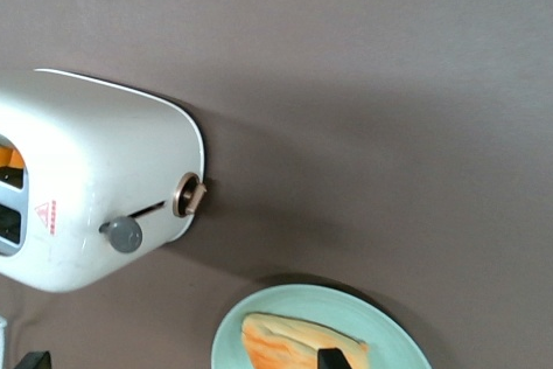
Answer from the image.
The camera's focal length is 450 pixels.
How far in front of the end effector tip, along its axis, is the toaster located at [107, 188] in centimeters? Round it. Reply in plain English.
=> Approx. 13 centimeters.
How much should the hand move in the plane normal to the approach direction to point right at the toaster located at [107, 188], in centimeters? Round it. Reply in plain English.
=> You'd move 6 centimeters left and 4 centimeters up.
